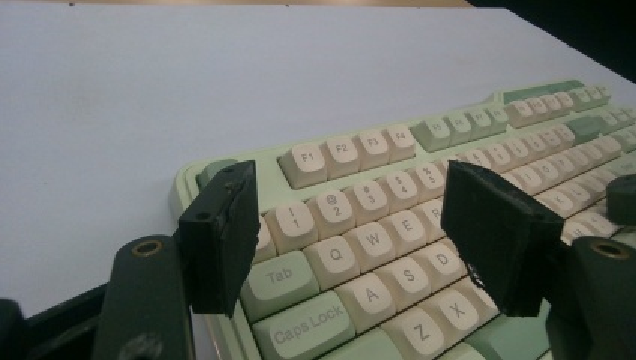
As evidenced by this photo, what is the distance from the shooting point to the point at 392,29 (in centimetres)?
36.3

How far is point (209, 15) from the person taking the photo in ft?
0.971

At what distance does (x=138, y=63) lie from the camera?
227mm

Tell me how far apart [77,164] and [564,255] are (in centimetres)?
19.6

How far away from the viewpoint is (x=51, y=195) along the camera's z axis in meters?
0.146

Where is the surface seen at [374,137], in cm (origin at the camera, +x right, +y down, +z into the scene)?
(2.9, -2.1, 16.1)

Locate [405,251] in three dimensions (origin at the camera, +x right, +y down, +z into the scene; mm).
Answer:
(37, 30, 134)

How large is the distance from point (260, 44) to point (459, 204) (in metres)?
0.240

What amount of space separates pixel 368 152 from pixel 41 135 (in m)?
0.168

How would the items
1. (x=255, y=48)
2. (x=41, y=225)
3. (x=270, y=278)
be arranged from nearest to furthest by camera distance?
1. (x=270, y=278)
2. (x=41, y=225)
3. (x=255, y=48)

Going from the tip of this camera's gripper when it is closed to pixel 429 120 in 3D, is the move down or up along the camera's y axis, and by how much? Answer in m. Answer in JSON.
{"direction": "up", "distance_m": 0.039}

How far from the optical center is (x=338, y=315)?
10.7 cm

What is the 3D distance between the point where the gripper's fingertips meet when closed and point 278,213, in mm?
28

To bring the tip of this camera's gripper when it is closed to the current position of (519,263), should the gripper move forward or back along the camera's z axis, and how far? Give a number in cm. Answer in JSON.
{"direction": "back", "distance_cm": 4.1}

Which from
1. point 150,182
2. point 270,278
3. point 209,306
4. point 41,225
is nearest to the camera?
point 209,306

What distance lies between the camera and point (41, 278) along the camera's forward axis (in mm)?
123

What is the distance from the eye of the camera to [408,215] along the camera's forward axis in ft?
0.461

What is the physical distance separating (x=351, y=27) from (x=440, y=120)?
0.672 ft

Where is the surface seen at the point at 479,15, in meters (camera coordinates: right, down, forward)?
(0.237, -0.238, 0.468)

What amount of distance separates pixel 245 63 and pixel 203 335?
0.203m

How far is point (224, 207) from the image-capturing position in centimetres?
7.1

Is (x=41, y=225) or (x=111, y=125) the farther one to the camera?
(x=111, y=125)

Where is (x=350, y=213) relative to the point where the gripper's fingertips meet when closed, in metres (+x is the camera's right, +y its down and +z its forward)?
(0.003, 0.007, 0.019)

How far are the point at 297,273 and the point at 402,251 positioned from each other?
0.155 feet

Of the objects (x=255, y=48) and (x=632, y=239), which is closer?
(x=632, y=239)

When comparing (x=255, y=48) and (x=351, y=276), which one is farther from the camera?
(x=255, y=48)

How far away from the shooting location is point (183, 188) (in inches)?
5.08
